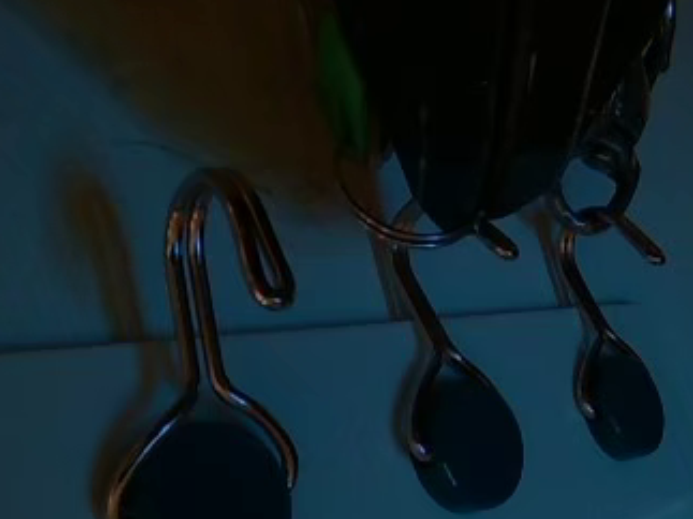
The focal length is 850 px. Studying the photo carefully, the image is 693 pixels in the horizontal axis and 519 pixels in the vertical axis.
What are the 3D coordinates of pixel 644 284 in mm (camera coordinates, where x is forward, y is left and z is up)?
(148, -54, -5)

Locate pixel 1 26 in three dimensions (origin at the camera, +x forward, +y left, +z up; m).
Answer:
(0.091, 0.035, 0.024)

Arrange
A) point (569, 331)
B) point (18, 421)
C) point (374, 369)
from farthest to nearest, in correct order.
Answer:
1. point (569, 331)
2. point (374, 369)
3. point (18, 421)

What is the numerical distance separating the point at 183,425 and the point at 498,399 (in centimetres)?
4.6

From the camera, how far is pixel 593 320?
0.134m

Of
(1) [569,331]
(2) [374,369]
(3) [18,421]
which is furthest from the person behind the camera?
(1) [569,331]

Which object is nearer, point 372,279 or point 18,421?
point 18,421

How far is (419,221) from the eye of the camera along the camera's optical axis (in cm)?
11.7

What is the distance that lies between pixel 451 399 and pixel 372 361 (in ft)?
0.039

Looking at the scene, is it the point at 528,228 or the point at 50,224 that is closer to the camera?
the point at 50,224

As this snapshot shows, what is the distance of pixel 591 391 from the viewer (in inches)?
5.05

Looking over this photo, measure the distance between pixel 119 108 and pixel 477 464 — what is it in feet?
0.201

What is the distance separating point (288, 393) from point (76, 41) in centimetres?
4.5

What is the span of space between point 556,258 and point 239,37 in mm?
61

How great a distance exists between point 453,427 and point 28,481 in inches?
2.05

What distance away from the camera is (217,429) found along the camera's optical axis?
85 mm

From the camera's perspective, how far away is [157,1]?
0.103 m

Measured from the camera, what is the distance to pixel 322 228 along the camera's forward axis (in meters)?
0.107

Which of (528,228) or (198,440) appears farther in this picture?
(528,228)

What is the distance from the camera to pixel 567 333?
13.0 centimetres

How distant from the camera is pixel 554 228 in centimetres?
13.6

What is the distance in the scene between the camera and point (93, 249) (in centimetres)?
8.8

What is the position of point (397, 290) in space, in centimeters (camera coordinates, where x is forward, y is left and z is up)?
(11.2, -0.7, -0.4)
